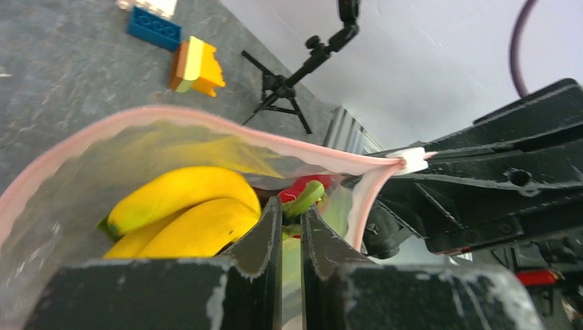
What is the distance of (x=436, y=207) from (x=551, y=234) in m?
0.056

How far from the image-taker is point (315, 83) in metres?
0.642

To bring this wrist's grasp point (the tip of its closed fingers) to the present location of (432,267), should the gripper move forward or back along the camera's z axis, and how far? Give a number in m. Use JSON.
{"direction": "back", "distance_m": 0.116}

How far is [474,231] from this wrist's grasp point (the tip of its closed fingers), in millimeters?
105

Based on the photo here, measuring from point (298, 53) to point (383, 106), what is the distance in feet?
0.706

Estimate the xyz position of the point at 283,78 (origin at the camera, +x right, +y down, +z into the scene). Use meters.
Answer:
(-0.019, -0.132, 0.452)

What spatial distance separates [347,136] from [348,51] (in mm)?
174

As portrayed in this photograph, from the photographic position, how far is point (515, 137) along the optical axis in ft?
0.471

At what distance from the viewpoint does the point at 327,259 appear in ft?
0.245

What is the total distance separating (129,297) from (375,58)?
608 millimetres

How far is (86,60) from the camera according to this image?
0.339 m

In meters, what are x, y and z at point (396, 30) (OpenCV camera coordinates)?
(0.178, -0.240, 0.524)

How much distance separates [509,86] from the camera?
0.541 m

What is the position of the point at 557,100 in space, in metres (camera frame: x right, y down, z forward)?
(0.127, -0.032, 0.143)

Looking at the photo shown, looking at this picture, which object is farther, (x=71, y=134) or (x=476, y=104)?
(x=476, y=104)

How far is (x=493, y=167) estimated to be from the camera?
140mm

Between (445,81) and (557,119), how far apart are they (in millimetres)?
477

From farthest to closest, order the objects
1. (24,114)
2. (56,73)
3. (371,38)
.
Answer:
(371,38) → (56,73) → (24,114)

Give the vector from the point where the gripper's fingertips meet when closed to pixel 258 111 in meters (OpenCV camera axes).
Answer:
(-0.057, -0.106, 0.324)

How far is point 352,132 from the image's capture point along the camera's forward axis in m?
0.668

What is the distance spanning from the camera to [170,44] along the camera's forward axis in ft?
1.341

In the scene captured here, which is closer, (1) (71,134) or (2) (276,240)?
(2) (276,240)

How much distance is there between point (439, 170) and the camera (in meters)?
0.139

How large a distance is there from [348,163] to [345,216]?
25 millimetres

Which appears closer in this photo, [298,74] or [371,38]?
[298,74]

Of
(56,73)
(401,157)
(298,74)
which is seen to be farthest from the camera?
(298,74)

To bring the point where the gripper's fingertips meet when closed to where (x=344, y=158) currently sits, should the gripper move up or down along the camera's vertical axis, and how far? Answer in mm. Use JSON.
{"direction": "up", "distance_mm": 22}
